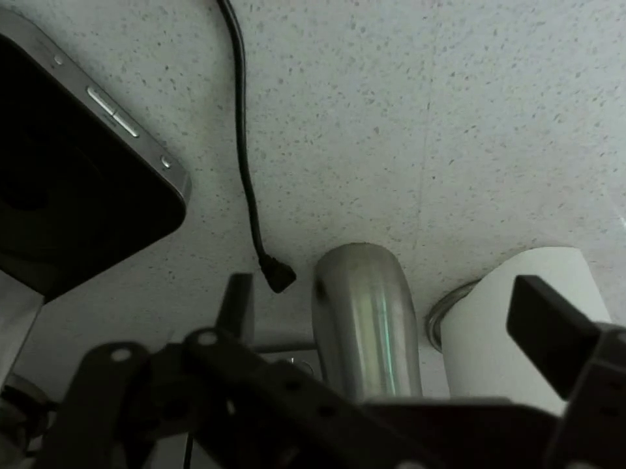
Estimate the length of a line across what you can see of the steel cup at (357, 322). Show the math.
Actual size ≈ 8.3 cm
Edges: (312, 326), (416, 318)
Size in the image = √((416 - 312)² + (326 - 318)²) = 104 px
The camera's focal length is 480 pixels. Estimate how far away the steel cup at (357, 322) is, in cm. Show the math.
Distance from the camera = focal length × actual size / size in the image = 480 × 8.3 / 104 = 38.3 cm
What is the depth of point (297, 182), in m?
0.362
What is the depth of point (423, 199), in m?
0.375
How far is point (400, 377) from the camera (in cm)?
33.4
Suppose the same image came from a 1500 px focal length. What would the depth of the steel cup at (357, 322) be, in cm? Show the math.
Distance from the camera = focal length × actual size / size in the image = 1500 × 8.3 / 104 = 119.7 cm
